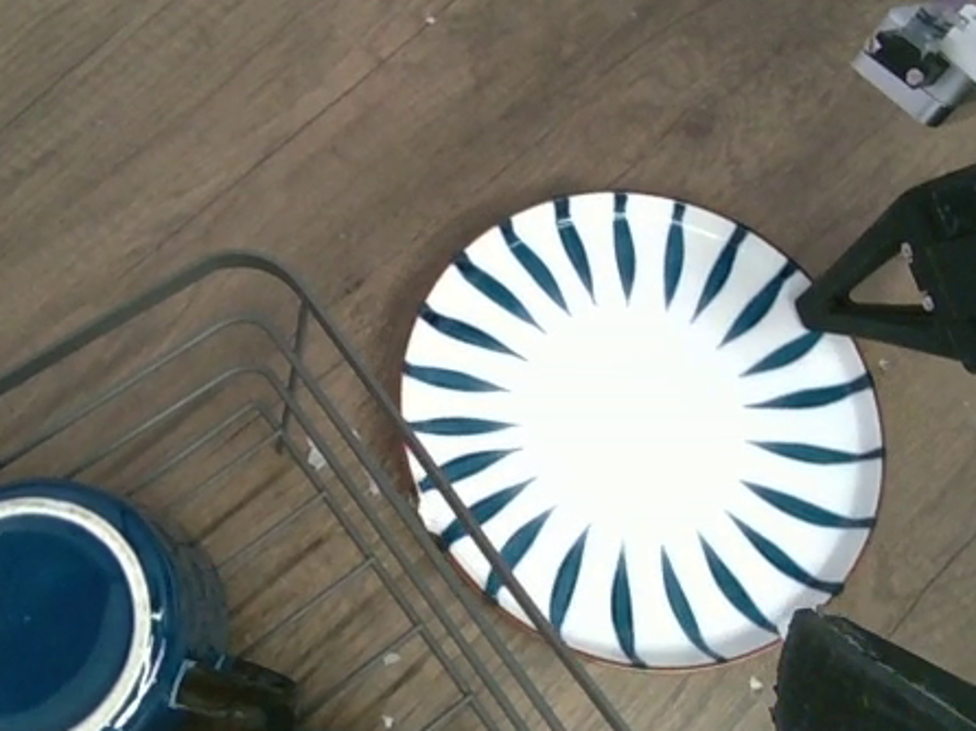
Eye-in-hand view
**Question:** which one's farther from the fingertips, the dish rack at (281, 473) or the mug at (95, 613)?
1: the mug
2: the dish rack
**Answer:** 2

**Question:** Would a robot that picked up the mug at (95, 613) and carried it to the striped plate at (659, 445) need to move it farther from the camera or closer to the camera?
1: closer
2: farther
**Answer:** 2

**Question:** If the robot's other arm moved the striped plate at (659, 445) into line with this gripper, toward which side of the image would it move it?
1: left
2: right
**Answer:** 1

**Question:** Which direction on screen, down or up, brings the mug at (95, 613) to the striped plate at (659, 445)?
1: up
2: down
**Answer:** 1

